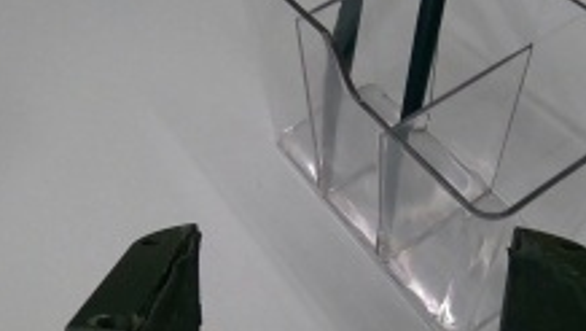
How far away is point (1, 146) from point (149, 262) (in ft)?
0.827

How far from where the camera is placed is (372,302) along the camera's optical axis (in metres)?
0.224

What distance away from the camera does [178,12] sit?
347 millimetres

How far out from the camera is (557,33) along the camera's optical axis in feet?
0.576

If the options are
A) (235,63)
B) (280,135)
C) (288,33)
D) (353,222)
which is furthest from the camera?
(235,63)

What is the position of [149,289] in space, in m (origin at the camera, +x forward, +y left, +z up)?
(0.077, 0.019, -0.017)

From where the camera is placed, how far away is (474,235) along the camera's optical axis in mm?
151

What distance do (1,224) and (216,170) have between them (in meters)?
0.104

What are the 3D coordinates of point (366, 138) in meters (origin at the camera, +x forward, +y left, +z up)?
(0.180, -0.023, 0.008)

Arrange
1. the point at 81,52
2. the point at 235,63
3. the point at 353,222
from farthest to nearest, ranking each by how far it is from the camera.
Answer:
1. the point at 81,52
2. the point at 235,63
3. the point at 353,222

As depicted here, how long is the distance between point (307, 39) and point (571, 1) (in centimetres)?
7.4

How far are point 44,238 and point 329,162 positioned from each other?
0.136 meters

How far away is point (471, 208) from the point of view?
0.145 metres

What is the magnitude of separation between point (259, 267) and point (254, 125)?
3.07 inches

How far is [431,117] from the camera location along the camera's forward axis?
177 millimetres

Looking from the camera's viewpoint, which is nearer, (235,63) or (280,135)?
(280,135)

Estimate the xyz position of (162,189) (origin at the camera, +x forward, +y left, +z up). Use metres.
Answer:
(0.271, 0.060, -0.012)

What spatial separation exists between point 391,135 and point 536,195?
41 mm

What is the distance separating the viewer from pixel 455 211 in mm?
152

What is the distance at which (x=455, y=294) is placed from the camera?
18.9 centimetres

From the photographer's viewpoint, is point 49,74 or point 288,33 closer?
point 288,33

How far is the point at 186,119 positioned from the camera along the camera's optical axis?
29.5 cm

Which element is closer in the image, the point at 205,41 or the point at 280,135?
the point at 280,135
